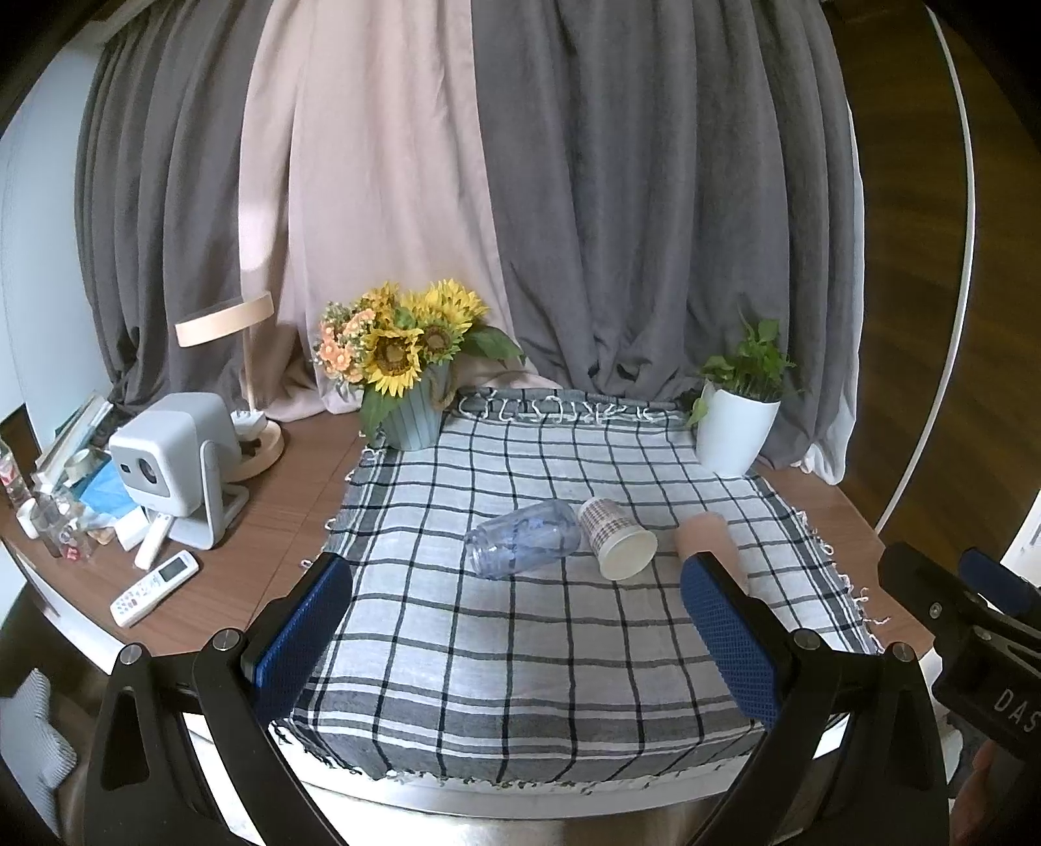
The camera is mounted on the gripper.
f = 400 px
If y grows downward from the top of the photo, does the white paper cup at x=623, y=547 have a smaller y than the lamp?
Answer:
no
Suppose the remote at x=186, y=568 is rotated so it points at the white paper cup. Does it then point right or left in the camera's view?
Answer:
right
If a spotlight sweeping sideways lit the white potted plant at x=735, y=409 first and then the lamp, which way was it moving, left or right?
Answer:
left
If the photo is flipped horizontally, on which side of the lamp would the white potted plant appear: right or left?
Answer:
left
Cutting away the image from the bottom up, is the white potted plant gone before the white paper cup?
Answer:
no
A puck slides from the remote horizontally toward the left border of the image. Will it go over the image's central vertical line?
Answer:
no
